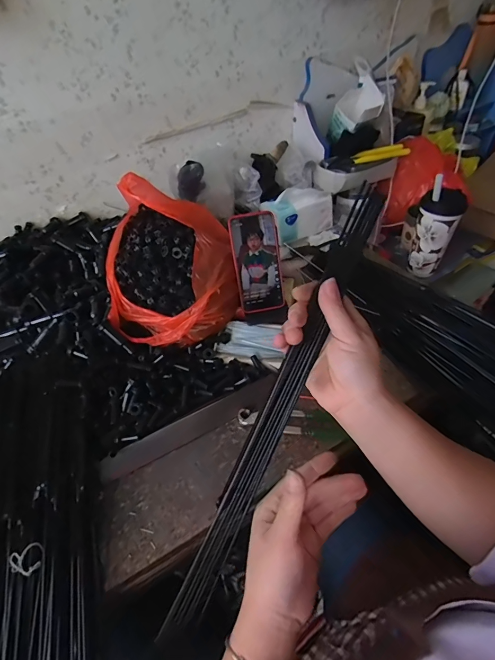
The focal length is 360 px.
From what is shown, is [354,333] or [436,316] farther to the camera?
[436,316]

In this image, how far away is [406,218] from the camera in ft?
2.912

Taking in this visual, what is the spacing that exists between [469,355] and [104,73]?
801 millimetres

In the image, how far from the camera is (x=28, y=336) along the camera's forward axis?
608 millimetres

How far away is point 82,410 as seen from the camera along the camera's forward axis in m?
0.523

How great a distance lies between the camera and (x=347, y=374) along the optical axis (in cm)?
29.1

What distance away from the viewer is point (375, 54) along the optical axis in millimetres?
883

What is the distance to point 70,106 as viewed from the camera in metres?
0.669

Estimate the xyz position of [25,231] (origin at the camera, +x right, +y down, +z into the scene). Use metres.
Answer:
(-0.461, -0.205, 0.746)

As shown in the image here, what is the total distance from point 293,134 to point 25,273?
704mm

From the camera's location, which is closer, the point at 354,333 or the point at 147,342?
the point at 354,333

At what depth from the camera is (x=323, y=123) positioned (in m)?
0.925

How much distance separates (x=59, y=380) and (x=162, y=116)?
1.876 feet

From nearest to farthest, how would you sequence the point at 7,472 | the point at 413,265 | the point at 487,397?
the point at 7,472 → the point at 487,397 → the point at 413,265

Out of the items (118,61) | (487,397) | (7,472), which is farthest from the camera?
(118,61)

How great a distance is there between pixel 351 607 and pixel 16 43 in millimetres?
1018

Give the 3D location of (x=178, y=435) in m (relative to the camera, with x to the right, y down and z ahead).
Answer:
(-0.101, 0.154, 0.526)

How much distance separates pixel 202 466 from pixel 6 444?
0.261m

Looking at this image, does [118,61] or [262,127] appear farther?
[262,127]

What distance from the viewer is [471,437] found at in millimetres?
503

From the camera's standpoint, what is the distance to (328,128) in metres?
0.927

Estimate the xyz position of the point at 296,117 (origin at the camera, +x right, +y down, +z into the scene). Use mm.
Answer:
(121, -526, 891)

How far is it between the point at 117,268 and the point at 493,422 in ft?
2.000
